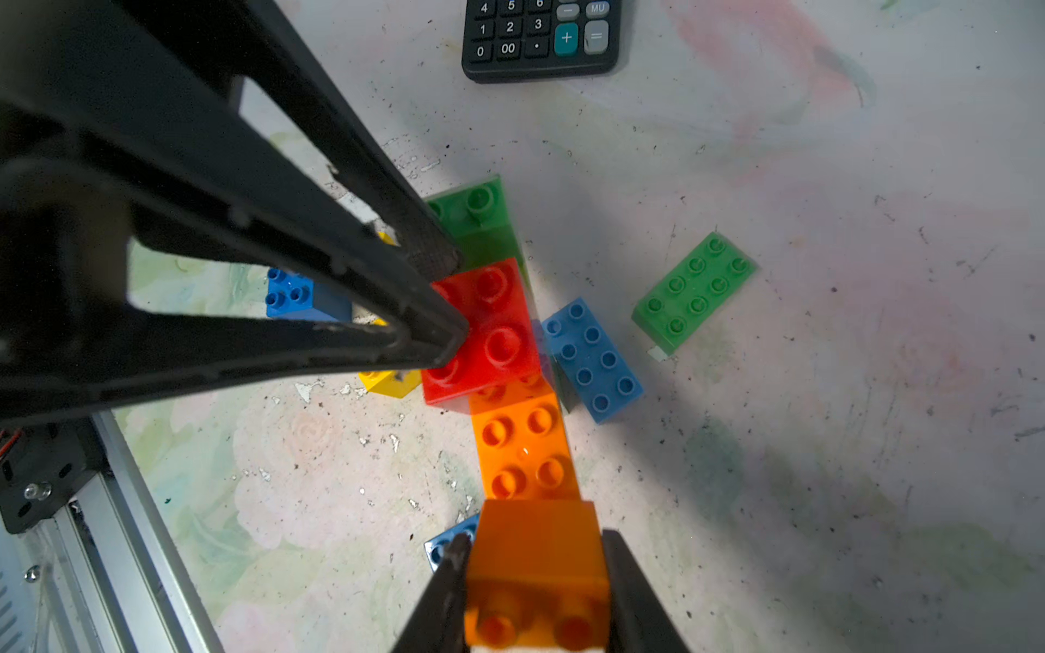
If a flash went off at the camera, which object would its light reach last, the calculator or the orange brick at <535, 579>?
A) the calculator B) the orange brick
A
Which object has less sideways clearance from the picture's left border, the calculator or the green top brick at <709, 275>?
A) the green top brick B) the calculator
B
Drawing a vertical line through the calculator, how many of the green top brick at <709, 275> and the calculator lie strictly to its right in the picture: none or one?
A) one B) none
A
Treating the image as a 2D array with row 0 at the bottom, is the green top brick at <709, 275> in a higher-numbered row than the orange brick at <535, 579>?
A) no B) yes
B
